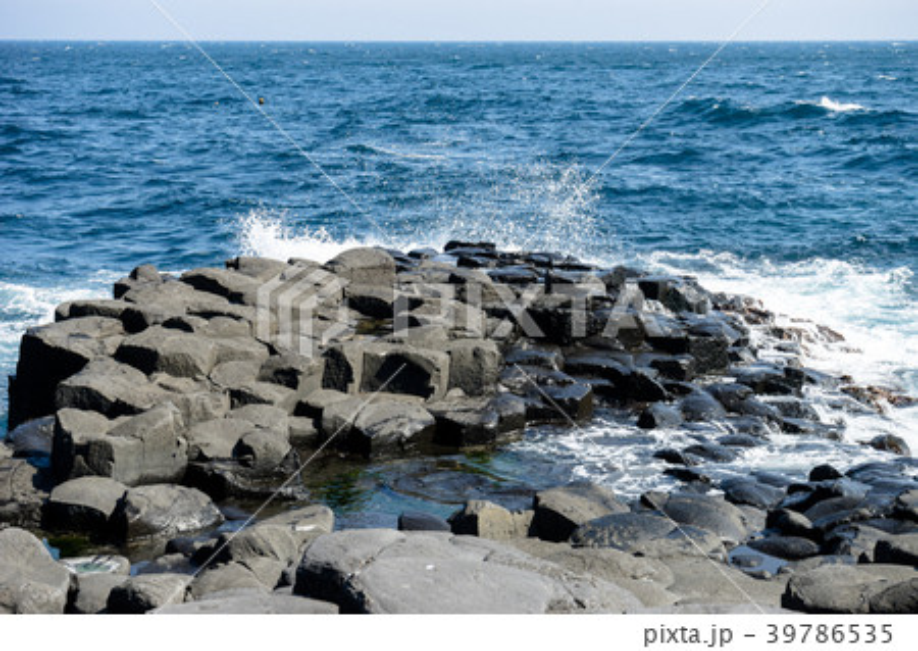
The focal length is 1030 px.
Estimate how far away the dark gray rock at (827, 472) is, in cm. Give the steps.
Edges: (808, 479), (841, 474)
Actual span ≈ 31.3 cm
Apparent span = √((841 − 808)² + (479 − 474)²) = 33 px
Distance = focal length × actual span / apparent span = 1030 × 31.3 / 33 = 976.9 cm
